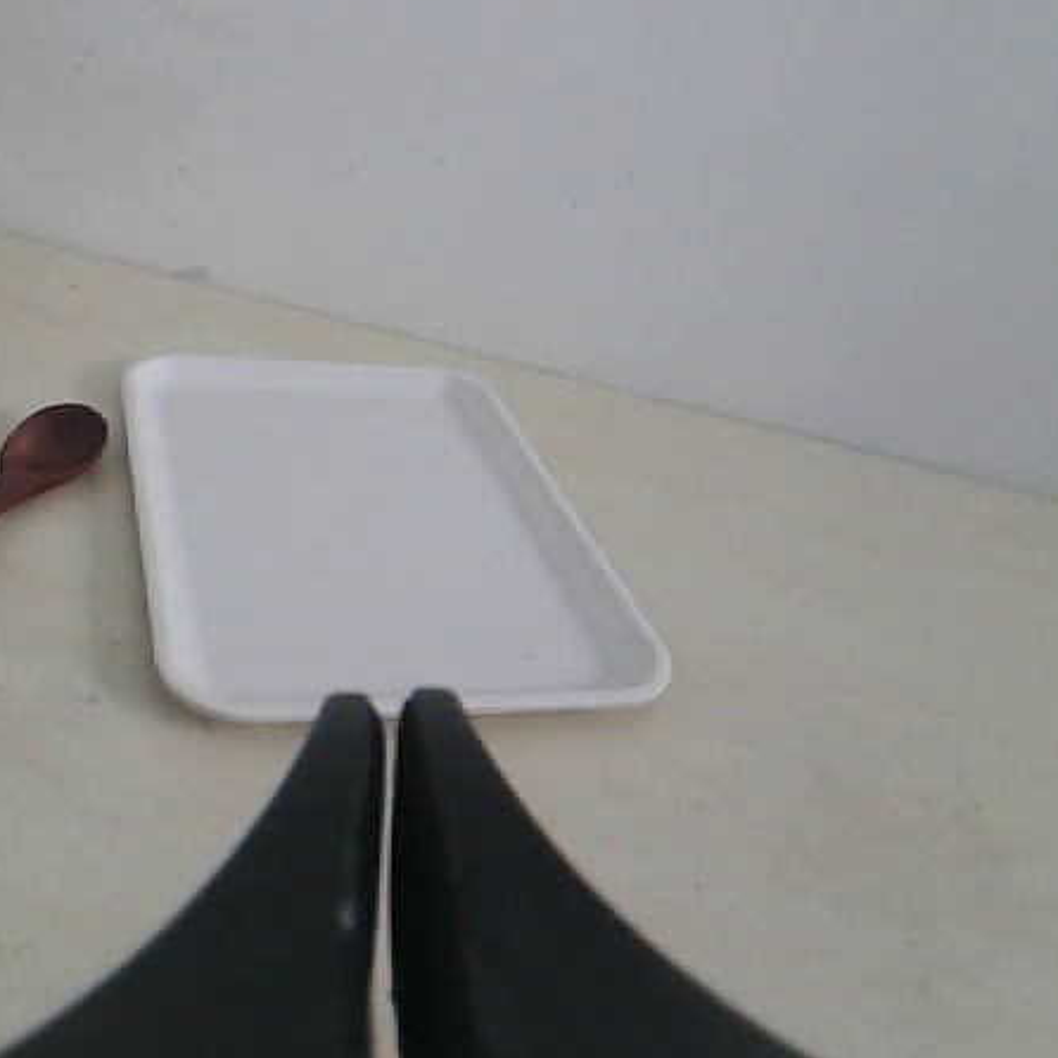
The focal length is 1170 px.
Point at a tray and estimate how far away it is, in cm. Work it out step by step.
Location: (354, 525)
Opposite edges: (141, 541), (579, 526)
Apparent size = √((579 - 141)² + (541 - 526)²) = 438 px
Actual size ≈ 19.9 cm
Depth = focal length · actual size / apparent size = 1170 · 19.9 / 438 = 53.2 cm
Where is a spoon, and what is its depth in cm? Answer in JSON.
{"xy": [60, 440], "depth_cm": 50.7}
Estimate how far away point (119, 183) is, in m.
0.69
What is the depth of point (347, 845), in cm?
8.6
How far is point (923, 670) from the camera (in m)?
0.51
